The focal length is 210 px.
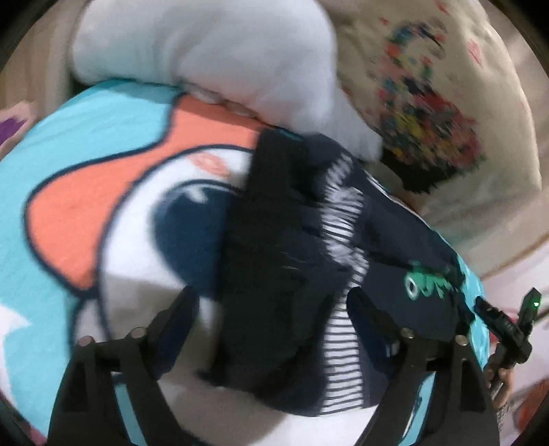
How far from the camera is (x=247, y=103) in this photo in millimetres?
195

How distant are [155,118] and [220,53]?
9.0 centimetres

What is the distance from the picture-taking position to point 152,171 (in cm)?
14.0

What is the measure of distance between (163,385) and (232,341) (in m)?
0.050

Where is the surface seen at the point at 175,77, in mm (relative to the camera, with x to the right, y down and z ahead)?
(-107, -168, 166)

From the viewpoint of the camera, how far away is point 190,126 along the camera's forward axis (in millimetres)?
181

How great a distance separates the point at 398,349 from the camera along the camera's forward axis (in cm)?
6.2

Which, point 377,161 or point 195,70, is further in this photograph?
point 377,161

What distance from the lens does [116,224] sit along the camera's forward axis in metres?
0.110

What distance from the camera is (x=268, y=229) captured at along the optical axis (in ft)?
0.464

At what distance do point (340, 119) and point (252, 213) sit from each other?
0.532 feet

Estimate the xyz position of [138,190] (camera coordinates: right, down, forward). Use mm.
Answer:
(-97, -29, 127)

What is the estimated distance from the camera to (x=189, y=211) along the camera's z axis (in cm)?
14.0

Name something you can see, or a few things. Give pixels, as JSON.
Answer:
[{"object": "navy pants", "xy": [284, 260]}, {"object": "cartoon blanket", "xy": [85, 205]}]

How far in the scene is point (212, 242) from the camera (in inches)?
5.41

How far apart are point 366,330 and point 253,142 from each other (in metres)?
0.197

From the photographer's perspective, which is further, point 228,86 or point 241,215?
point 228,86

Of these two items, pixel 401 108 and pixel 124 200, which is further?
pixel 401 108
